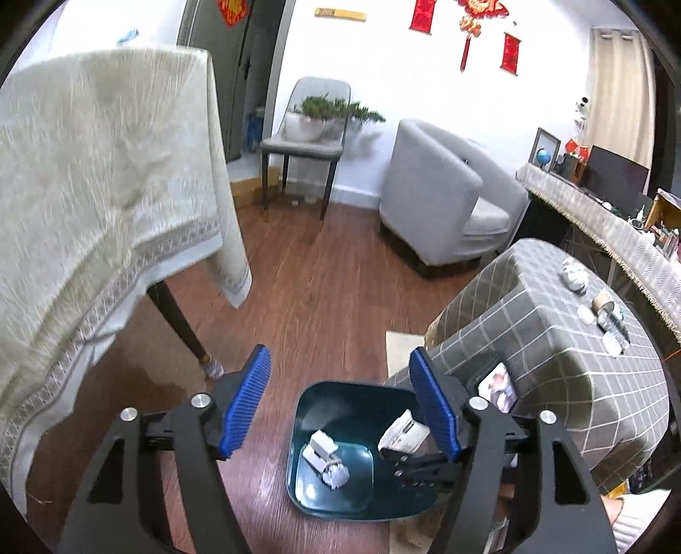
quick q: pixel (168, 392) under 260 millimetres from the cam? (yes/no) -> no
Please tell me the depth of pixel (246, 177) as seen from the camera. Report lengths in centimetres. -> 187.3 centimetres
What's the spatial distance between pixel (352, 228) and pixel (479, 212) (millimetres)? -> 706 millimetres
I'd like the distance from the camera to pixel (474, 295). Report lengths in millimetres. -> 436 millimetres
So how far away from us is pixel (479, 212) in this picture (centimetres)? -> 104.5 centimetres
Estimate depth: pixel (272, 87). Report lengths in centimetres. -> 128.3 centimetres
